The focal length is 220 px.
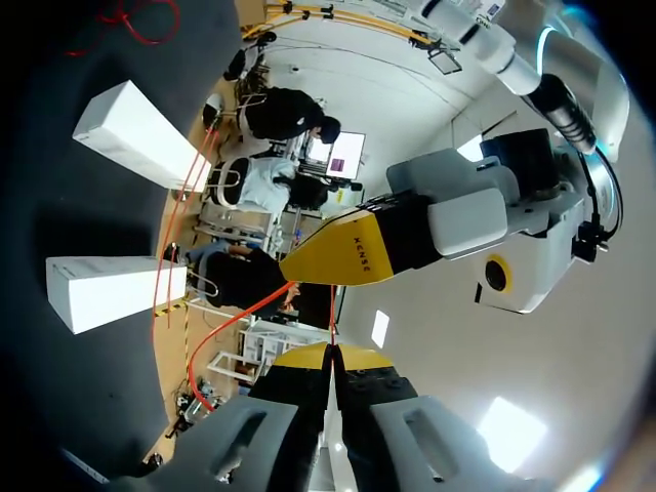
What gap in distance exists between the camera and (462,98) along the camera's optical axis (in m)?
1.851

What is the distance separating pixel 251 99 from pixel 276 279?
133.9 centimetres

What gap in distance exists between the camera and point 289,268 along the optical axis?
3.85 inches

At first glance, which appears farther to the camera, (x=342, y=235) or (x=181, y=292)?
(x=181, y=292)

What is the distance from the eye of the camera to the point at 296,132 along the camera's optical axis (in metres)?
1.408

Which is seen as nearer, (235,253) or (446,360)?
(235,253)

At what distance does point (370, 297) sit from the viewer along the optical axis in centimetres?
452.9

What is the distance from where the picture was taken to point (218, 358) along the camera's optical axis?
8.483 ft

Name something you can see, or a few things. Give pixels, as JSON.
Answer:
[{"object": "red strap", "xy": [262, 301]}]

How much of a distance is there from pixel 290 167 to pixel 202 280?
3.131 ft

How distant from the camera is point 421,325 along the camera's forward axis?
7.963 feet

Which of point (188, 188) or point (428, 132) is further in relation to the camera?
point (428, 132)

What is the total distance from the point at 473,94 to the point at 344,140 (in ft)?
5.906

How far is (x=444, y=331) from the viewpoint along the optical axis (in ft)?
6.438

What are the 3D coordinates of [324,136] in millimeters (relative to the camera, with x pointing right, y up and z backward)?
(-69, 869, -1493)

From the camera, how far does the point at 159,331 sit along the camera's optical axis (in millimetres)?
1253

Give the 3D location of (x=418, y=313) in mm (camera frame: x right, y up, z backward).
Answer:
(1104, -812, -2569)

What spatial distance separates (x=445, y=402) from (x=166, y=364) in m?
2.652
